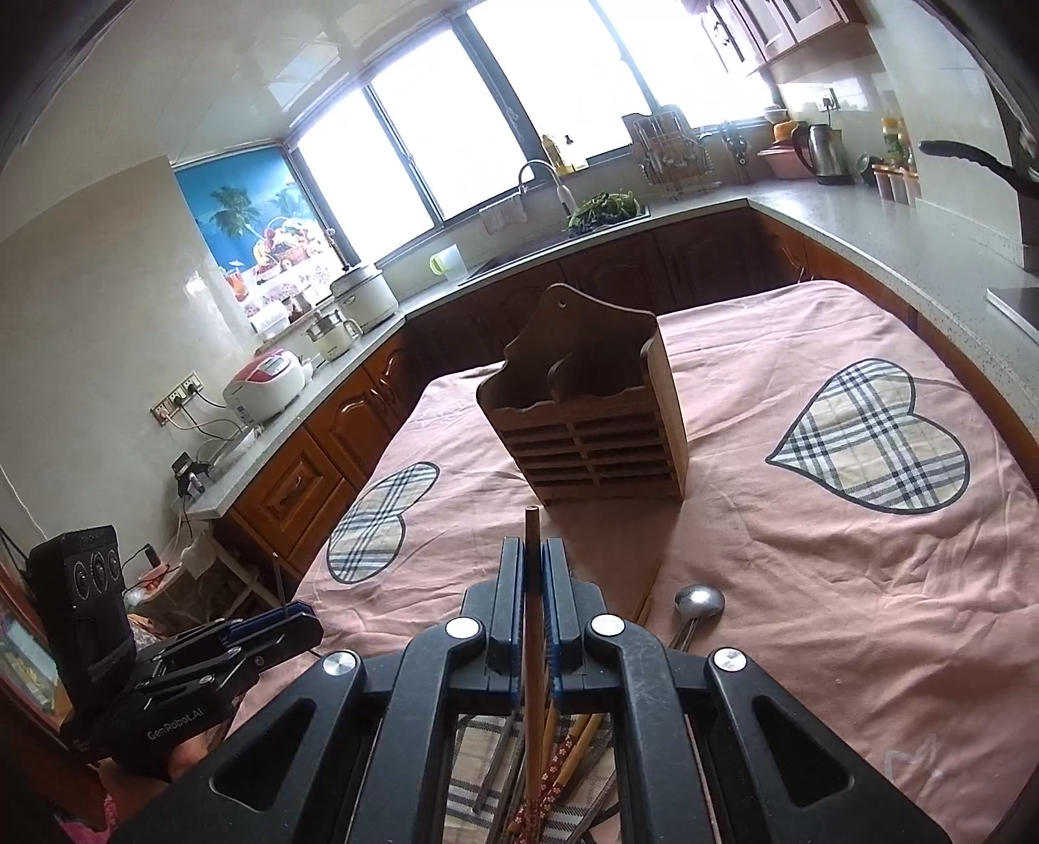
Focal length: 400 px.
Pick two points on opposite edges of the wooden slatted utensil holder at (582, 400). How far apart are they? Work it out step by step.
Physical size ≈ 17.8 cm
Opposite edges: (579, 292), (583, 498)
Apparent size = √((583 - 579)² + (498 - 292)²) = 206 px
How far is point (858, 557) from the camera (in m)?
0.194
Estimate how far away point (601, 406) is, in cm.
28.3
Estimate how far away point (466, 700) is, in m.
0.065
